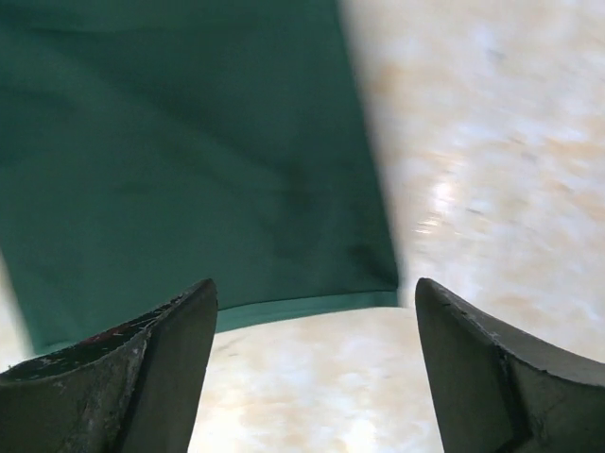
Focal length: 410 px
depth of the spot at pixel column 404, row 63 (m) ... 0.21
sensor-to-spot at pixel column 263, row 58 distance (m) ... 0.22
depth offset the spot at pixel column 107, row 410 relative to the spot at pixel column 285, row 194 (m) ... -0.16
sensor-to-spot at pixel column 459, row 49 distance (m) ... 0.21
